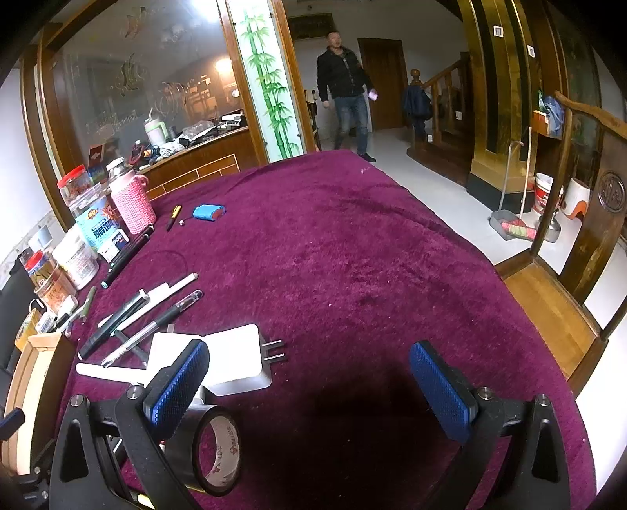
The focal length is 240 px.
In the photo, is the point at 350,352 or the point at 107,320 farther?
the point at 107,320

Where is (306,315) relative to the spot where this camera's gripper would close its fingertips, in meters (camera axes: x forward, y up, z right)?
(0.074, -0.002, -0.004)

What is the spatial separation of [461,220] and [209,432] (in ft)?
6.15

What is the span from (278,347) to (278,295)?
0.192ft

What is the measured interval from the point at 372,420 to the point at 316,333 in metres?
0.08

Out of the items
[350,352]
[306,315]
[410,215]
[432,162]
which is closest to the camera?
[350,352]

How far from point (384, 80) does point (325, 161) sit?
453.3cm

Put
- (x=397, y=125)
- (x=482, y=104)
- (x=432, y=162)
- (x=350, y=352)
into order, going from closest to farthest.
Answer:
(x=350, y=352), (x=482, y=104), (x=432, y=162), (x=397, y=125)

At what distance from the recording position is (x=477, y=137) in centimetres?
138.3

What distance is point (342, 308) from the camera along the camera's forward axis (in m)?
0.20

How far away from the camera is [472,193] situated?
1.70 m

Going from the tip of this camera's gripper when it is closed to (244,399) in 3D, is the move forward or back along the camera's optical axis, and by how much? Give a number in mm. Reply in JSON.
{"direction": "forward", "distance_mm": 23}

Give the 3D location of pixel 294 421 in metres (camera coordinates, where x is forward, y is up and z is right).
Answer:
(0.135, -0.098, -0.010)

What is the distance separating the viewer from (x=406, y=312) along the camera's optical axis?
0.18m

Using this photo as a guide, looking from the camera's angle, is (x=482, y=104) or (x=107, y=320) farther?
(x=482, y=104)

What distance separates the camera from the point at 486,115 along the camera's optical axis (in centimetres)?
116.2

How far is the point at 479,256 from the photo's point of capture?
20.1 centimetres

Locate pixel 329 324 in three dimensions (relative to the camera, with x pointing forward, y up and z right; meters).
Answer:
(0.191, -0.043, 0.016)

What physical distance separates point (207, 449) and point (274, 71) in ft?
4.56

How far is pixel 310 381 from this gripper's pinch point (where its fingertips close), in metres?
0.05

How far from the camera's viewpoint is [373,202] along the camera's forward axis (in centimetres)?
31.6

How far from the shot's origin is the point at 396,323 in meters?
0.18

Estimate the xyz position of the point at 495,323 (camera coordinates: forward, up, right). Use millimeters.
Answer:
(144, -41, 145)

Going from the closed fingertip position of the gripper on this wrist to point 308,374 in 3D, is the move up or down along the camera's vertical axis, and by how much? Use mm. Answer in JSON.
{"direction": "down", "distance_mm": 37}

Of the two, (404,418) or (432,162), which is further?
(432,162)

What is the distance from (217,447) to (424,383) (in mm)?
134

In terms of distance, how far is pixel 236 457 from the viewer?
0.11 meters
